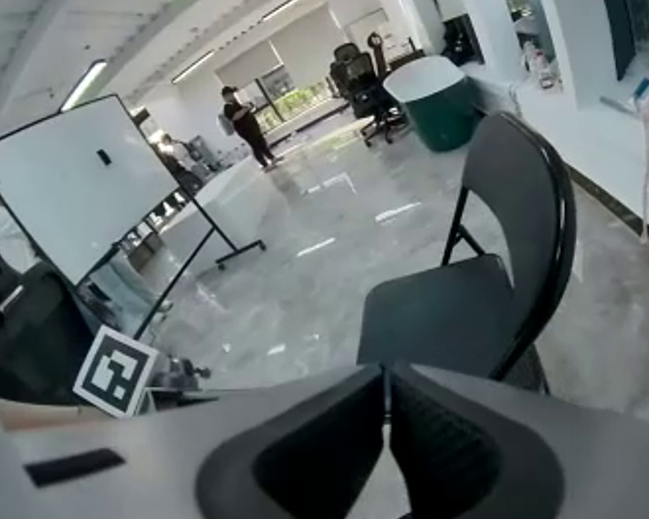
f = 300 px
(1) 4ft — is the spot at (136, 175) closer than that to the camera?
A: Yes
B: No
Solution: B
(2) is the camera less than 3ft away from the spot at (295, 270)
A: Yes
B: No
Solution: B
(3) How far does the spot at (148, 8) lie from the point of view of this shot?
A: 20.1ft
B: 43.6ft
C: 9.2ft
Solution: C
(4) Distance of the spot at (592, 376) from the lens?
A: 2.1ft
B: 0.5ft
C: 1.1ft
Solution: A
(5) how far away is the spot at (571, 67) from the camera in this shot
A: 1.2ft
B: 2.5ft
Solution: B
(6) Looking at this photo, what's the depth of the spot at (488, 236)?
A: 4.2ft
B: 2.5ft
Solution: A
